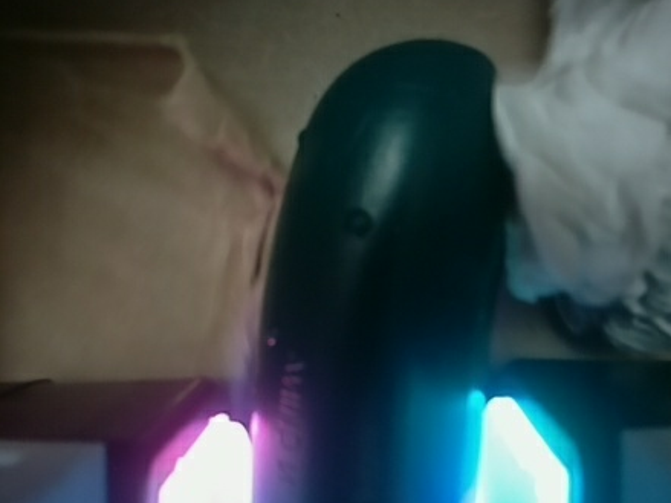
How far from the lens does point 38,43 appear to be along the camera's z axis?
2.48 inches

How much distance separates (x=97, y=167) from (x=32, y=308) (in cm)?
2.1

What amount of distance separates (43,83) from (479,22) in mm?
57

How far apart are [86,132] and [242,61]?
0.074 ft

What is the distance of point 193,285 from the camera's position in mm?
66

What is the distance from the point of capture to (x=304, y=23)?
6.2 cm

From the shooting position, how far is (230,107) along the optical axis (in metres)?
0.06

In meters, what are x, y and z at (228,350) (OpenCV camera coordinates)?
(-0.014, 0.013, 0.066)

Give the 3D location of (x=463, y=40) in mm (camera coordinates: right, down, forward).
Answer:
(16, -27, 62)

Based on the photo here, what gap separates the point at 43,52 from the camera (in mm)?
63

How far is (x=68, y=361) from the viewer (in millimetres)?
68

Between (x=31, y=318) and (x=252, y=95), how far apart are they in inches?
1.68

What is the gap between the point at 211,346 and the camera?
0.218 ft

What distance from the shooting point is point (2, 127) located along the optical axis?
0.214ft

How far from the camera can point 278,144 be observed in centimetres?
6.3

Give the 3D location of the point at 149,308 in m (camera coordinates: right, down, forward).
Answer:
(-0.025, 0.007, 0.066)

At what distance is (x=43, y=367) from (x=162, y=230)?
0.084 ft

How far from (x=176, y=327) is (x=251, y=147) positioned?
2.5 centimetres
